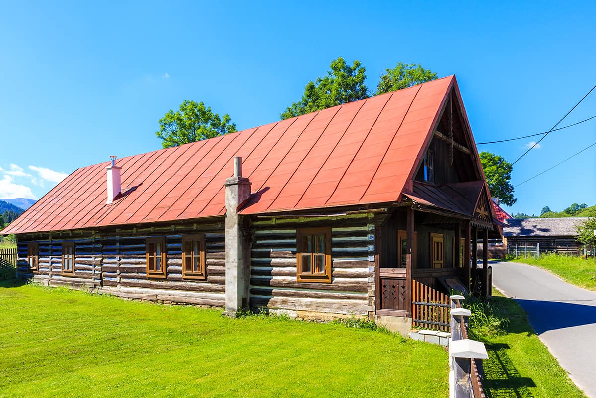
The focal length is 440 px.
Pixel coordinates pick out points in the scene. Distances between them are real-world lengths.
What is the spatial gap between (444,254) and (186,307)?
999 centimetres

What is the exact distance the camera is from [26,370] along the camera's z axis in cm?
859

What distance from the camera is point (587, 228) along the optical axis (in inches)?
1431

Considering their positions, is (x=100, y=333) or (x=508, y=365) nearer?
(x=508, y=365)

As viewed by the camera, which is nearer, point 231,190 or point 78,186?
point 231,190

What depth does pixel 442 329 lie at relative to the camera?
10.4 meters

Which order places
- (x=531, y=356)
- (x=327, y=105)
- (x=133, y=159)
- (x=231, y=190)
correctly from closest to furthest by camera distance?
(x=531, y=356) < (x=231, y=190) < (x=133, y=159) < (x=327, y=105)

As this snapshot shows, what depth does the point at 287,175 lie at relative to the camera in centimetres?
1484

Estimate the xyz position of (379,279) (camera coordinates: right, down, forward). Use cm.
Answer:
(213, 209, 1152)

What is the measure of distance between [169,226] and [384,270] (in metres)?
8.94

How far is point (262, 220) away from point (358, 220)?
3439 mm

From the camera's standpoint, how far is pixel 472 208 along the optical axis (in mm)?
14906

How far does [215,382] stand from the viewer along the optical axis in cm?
777

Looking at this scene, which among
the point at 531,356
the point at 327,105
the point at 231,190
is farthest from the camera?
the point at 327,105

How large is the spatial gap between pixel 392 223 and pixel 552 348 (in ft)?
16.9

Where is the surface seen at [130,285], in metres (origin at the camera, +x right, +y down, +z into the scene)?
(-6.92, 3.56, 18.22)

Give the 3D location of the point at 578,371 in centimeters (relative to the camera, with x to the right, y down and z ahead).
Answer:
(542, 333, 854)

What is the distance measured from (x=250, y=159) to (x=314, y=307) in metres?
6.92

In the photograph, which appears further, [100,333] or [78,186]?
[78,186]

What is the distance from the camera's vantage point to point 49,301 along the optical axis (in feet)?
57.3

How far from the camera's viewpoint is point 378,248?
1165 centimetres

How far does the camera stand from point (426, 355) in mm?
9195

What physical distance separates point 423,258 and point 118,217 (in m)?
12.3
